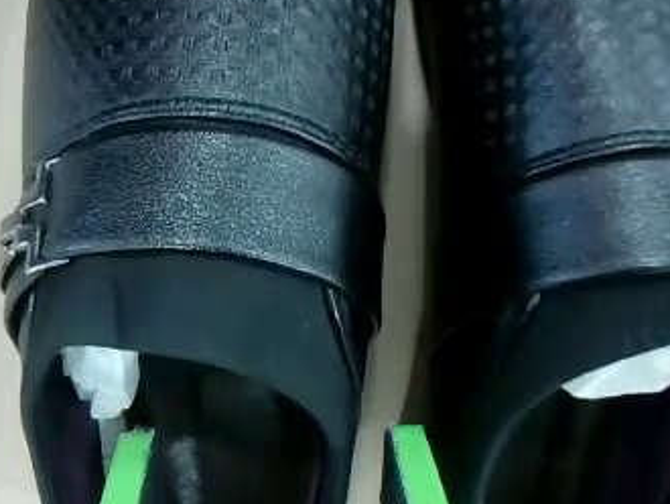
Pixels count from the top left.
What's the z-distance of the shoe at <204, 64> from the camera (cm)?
12.7 cm
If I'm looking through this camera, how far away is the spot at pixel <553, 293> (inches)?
5.2 in
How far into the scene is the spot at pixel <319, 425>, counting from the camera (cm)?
12.4 cm
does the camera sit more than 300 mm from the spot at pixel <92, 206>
no
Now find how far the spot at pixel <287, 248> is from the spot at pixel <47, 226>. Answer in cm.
4.3 cm
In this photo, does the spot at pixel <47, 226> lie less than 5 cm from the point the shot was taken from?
no
